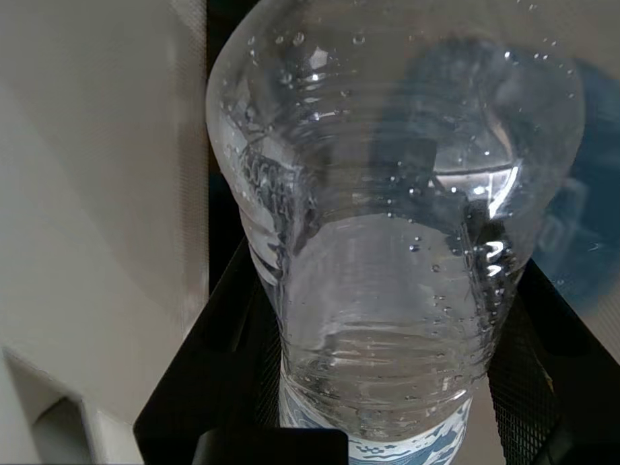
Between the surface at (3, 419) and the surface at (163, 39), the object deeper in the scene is the surface at (3, 419).
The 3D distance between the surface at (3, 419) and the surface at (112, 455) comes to 52.6 cm.
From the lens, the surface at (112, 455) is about 40.7 cm away.
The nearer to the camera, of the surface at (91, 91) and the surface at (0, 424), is the surface at (91, 91).
